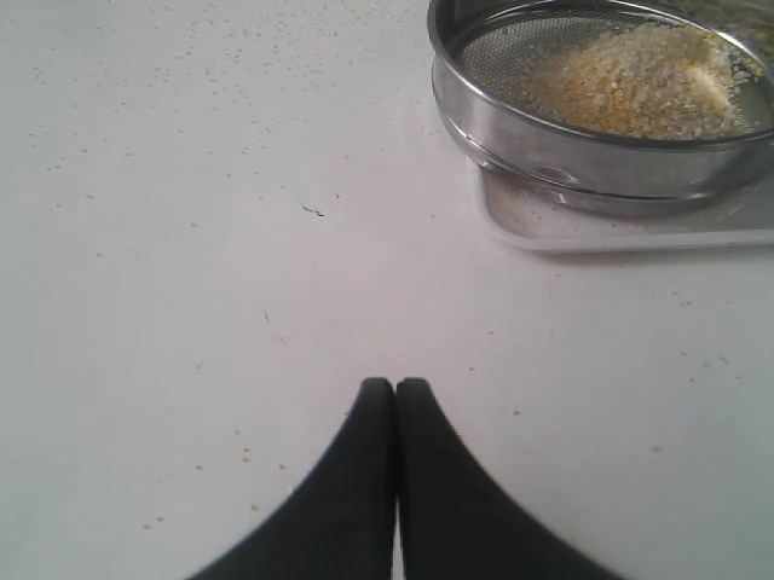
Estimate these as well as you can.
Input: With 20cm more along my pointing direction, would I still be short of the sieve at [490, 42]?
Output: Yes.
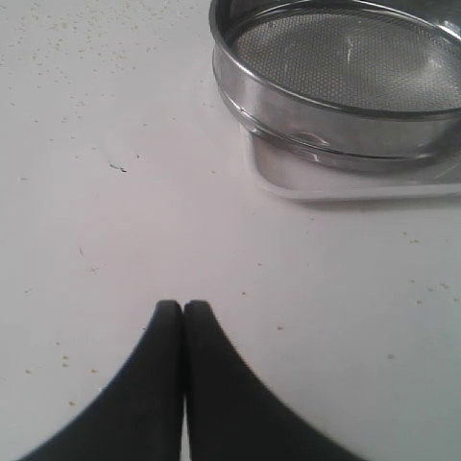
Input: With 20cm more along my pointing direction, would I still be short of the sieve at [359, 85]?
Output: Yes.
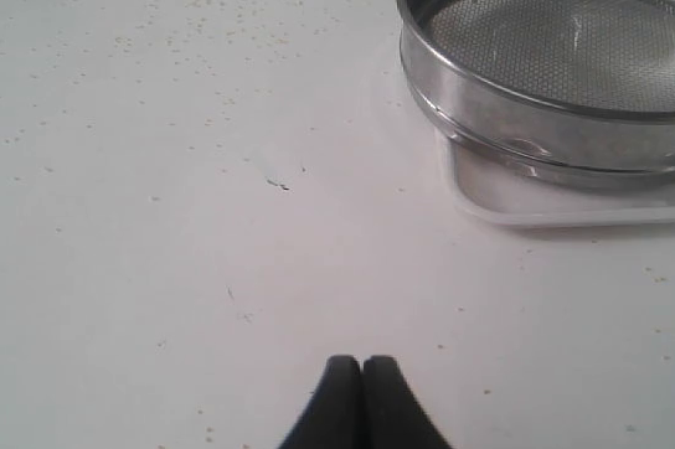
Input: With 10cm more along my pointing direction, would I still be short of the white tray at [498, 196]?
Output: Yes.
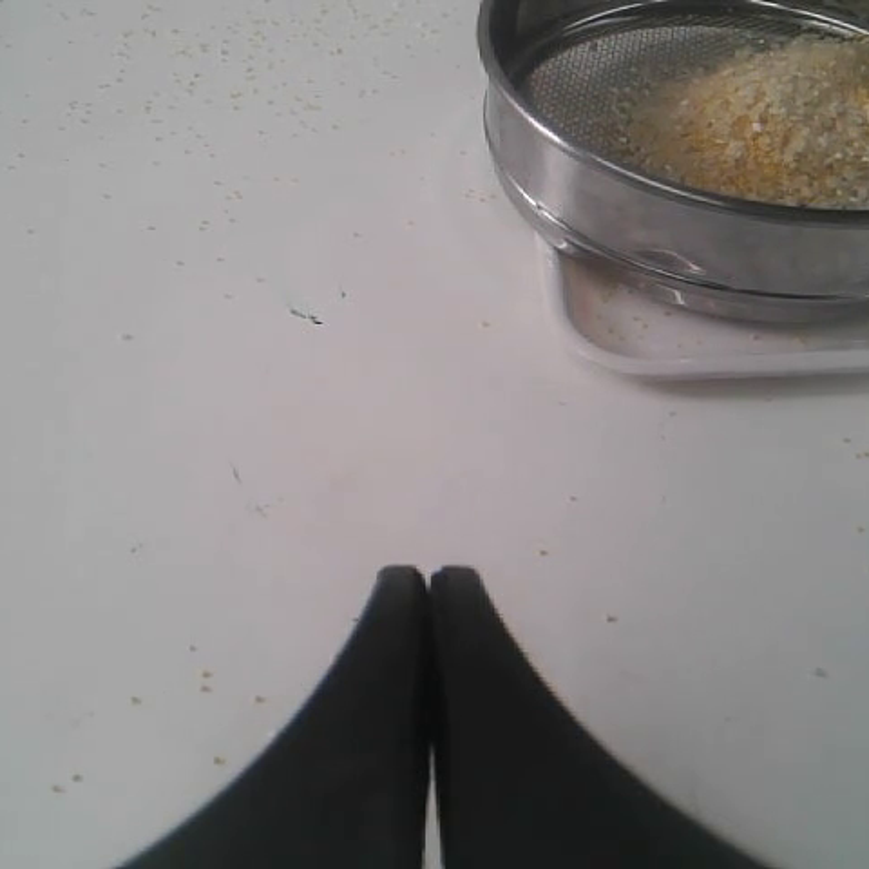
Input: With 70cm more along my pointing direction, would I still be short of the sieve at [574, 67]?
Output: No.
